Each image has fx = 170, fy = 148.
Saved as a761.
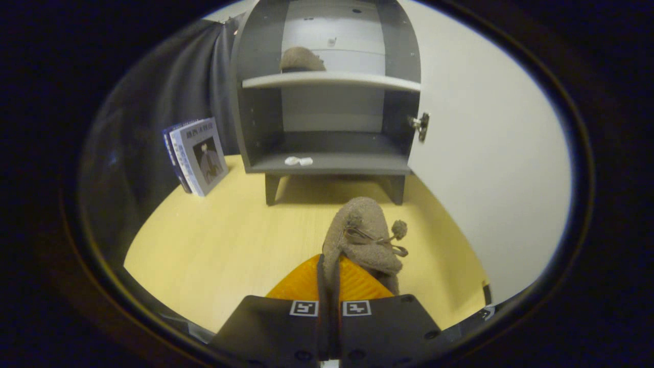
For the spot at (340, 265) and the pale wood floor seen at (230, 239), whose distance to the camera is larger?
pale wood floor seen at (230, 239)
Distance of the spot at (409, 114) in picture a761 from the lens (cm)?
31.2
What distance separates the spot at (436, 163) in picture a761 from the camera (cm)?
23.0
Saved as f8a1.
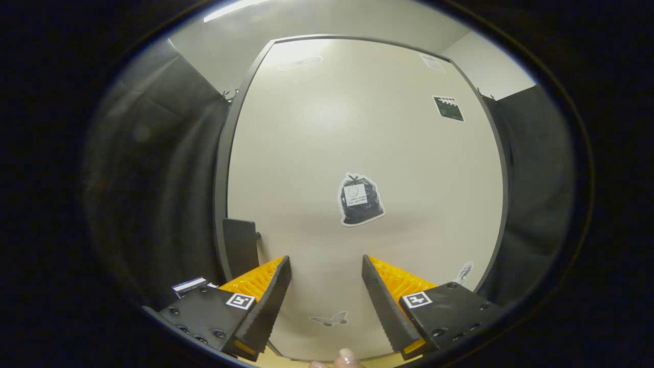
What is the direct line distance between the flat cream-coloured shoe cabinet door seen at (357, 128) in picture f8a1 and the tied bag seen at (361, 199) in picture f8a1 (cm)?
8.9
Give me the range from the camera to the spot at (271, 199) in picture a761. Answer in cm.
39.5
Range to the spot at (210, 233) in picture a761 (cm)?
30.1
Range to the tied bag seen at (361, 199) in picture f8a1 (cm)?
16.0
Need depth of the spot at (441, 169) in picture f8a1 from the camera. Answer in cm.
15.6
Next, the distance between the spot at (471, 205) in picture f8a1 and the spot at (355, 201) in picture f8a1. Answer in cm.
14.2
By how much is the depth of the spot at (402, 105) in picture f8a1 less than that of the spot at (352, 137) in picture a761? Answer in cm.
30.7
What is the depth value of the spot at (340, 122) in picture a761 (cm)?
53.0
